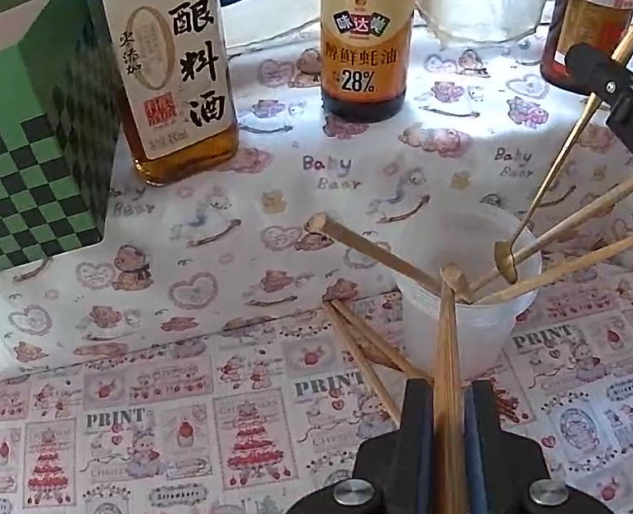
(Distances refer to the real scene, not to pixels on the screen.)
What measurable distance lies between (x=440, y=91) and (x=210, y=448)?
12.29 inches

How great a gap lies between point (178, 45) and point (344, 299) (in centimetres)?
24.4

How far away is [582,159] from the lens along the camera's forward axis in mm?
349

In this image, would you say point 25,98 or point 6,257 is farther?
point 6,257

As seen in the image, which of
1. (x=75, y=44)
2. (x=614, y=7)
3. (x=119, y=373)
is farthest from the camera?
(x=119, y=373)

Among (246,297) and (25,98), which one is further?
(246,297)

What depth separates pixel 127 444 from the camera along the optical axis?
34.9 cm

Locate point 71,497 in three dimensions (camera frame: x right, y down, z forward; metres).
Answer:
(-0.197, 0.174, 0.320)

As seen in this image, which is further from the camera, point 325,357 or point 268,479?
point 325,357

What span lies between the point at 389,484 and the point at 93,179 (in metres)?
0.264

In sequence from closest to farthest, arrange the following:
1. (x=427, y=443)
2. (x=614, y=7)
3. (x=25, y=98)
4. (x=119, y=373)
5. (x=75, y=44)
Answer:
(x=427, y=443) < (x=25, y=98) < (x=75, y=44) < (x=614, y=7) < (x=119, y=373)

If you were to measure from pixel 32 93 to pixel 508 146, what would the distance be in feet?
0.971

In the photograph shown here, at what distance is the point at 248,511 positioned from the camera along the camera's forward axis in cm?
30.9

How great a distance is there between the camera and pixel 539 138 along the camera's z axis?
12.81 inches

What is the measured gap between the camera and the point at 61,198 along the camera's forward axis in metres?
0.252

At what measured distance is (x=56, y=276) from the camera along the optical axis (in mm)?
315

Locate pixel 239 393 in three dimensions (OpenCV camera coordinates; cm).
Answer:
(-6.1, 10.2, 37.2)

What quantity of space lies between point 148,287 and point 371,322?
17.9cm

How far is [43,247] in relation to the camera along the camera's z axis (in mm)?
275

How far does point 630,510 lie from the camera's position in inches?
10.52

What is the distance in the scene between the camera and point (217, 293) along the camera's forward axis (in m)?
0.364

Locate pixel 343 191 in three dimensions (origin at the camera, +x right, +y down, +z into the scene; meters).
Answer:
(0.017, -0.042, 0.324)

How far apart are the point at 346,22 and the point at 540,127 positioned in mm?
158
